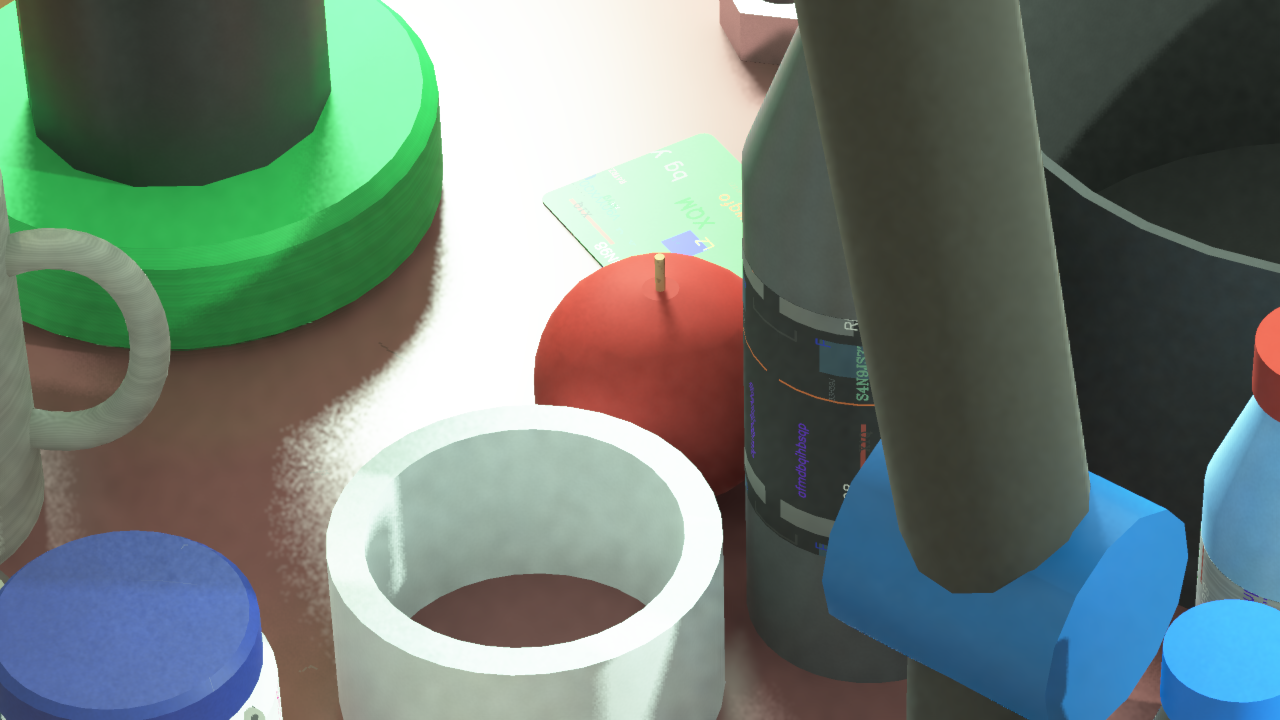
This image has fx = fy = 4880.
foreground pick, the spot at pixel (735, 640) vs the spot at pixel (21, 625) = The spot at pixel (21, 625).
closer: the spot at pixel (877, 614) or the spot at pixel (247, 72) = The spot at pixel (877, 614).
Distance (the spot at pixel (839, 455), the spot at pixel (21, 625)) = 8.2 in.
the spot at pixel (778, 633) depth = 46.7 in.
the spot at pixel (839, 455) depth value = 44.7 in.
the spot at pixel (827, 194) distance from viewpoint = 42.9 in.
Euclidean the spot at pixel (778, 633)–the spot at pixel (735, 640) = 0.5 in.
